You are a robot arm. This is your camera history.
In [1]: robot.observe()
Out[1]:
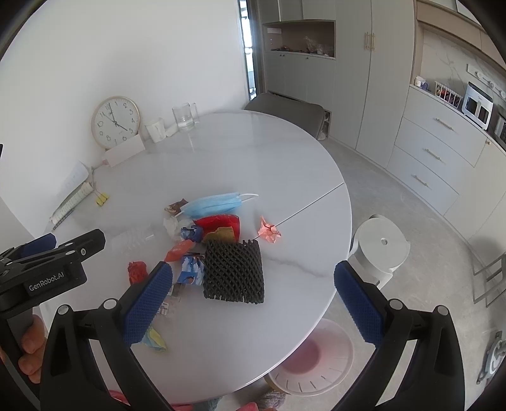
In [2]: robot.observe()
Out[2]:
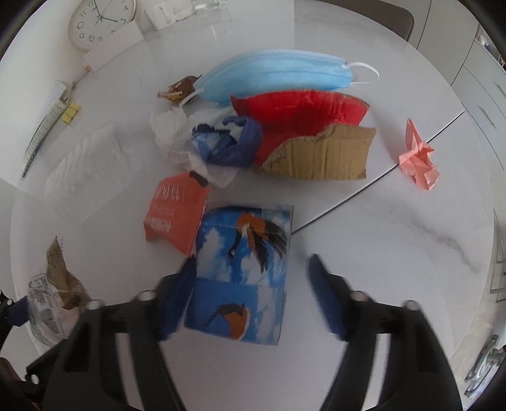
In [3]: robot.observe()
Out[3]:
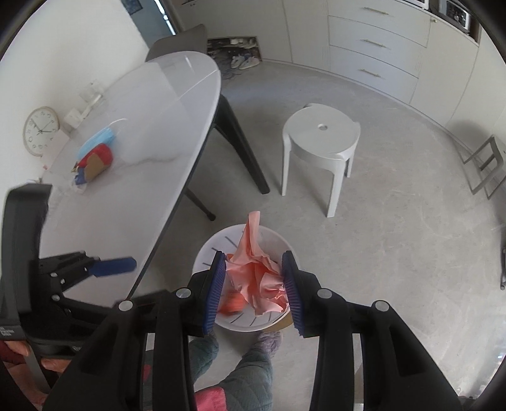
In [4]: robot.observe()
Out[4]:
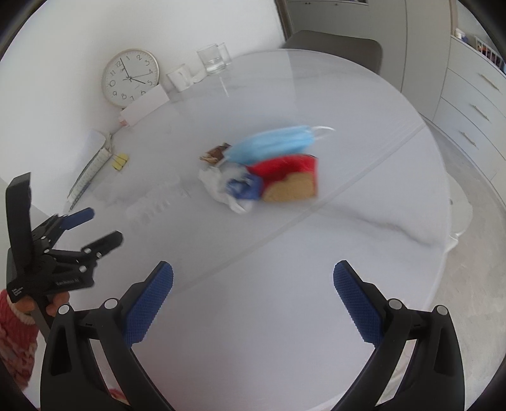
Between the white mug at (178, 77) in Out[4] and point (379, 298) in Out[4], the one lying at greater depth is the white mug at (178, 77) in Out[4].
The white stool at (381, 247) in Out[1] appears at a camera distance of 70.0 cm.
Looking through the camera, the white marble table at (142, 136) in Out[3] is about 35.2 cm away.
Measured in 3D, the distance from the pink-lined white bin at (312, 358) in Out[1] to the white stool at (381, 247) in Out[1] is 54.1 cm.
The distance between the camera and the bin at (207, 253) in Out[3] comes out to 46.9 cm.
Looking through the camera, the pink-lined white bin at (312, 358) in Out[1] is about 54.7 cm away.
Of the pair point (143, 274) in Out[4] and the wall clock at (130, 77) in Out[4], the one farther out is the wall clock at (130, 77) in Out[4].
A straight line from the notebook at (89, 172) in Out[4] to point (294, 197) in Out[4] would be 70.5 cm long.
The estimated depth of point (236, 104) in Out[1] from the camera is 104.7 cm.
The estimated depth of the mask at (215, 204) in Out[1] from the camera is 44.1 cm.
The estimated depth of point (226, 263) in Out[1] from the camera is 34.6 cm.
